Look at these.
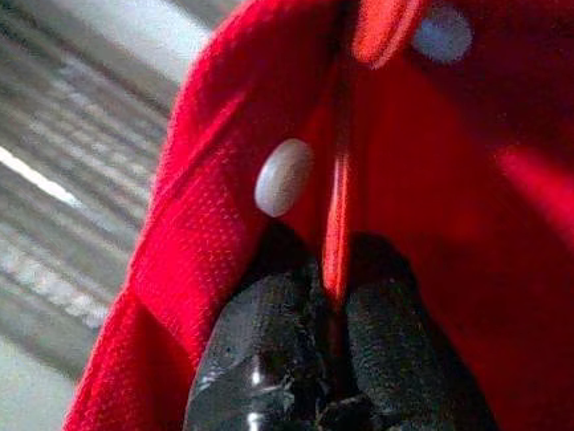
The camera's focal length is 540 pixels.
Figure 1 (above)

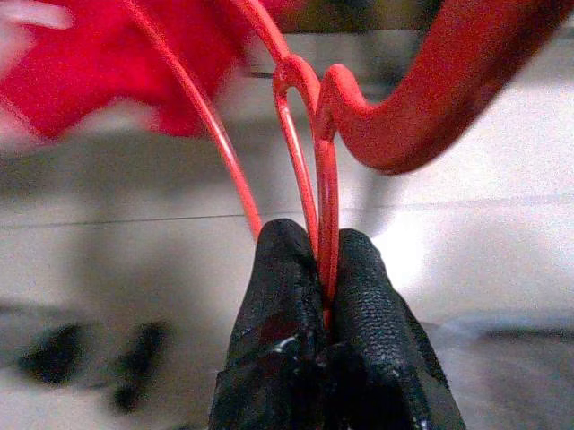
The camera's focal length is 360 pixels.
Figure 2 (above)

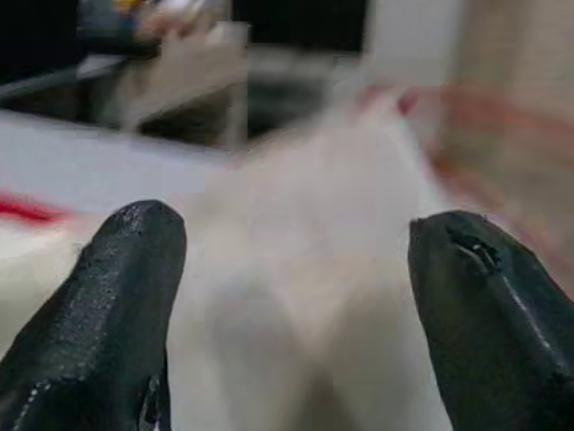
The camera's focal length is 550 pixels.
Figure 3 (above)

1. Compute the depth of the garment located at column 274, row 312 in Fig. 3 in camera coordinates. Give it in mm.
114
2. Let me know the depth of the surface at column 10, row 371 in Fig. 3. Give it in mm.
56
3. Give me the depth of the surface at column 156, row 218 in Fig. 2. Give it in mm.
909
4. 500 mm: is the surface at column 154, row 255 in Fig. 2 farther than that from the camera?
yes
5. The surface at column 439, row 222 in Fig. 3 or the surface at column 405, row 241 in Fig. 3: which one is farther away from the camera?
surface at column 405, row 241 in Fig. 3
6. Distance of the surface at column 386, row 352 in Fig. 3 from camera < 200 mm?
yes
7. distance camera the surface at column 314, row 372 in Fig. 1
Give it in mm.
63
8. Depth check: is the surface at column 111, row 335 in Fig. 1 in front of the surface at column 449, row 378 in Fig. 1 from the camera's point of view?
no
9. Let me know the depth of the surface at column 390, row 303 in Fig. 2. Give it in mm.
63
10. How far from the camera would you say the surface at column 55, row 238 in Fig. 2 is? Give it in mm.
901
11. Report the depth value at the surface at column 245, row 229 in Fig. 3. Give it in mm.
131
